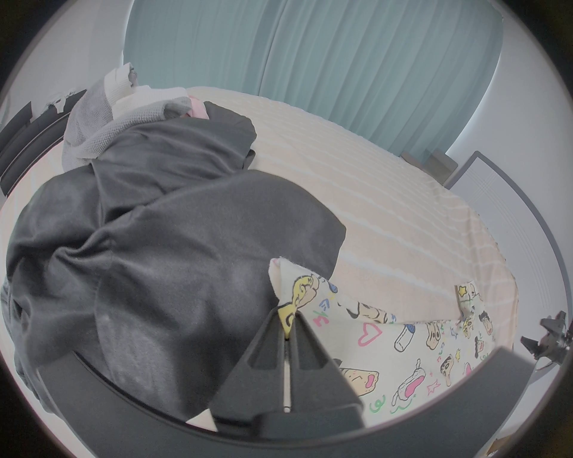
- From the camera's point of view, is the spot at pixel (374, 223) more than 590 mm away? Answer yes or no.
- No.
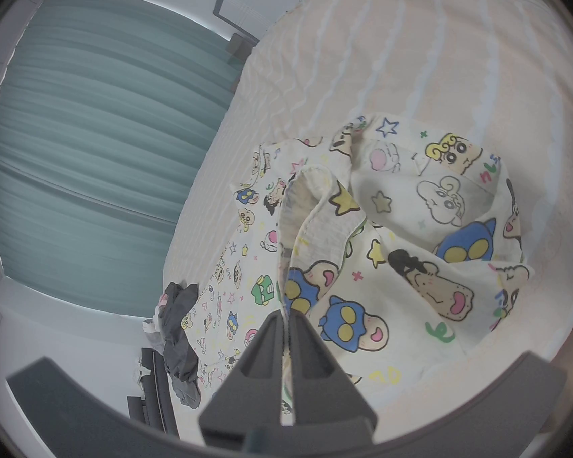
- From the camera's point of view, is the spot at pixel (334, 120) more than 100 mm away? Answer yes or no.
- Yes.
